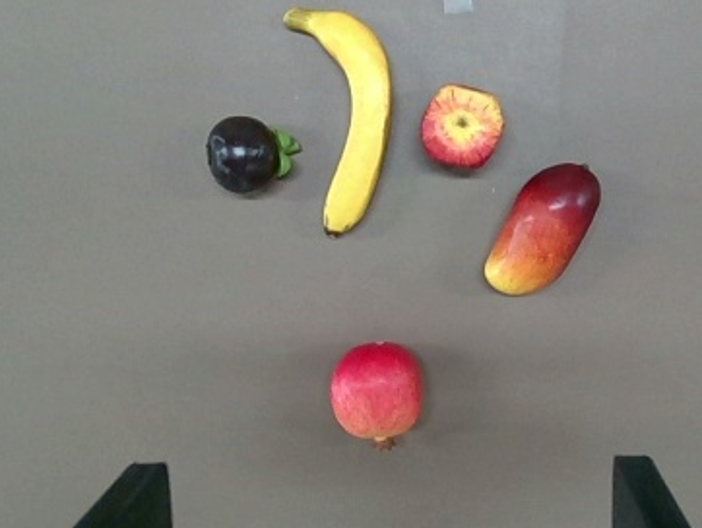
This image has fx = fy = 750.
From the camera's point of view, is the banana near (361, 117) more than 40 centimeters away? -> yes
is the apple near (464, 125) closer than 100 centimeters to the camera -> yes
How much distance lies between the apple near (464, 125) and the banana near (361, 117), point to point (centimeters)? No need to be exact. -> About 9 centimeters apart.
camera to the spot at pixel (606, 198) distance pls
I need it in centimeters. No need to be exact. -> Looks like 62 centimeters.
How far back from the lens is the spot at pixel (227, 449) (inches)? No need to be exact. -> 27 inches.
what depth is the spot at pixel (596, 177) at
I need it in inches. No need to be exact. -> Looks like 23 inches.
